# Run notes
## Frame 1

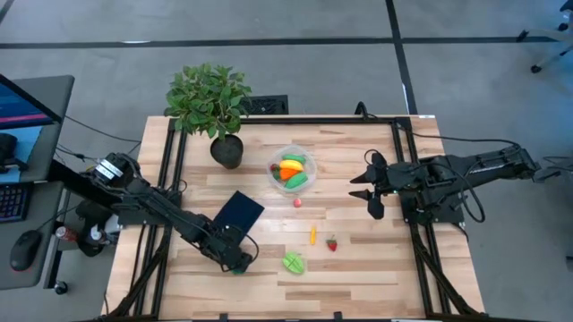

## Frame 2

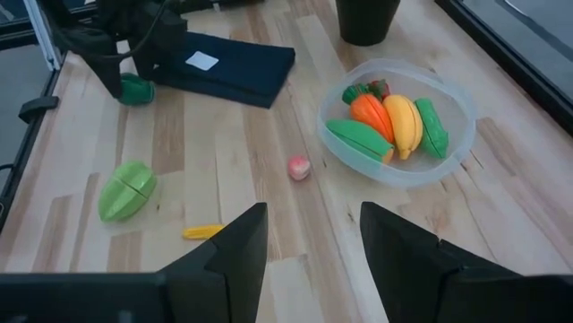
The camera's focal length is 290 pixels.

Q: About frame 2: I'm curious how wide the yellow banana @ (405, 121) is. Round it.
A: Approx. 0.04 m.
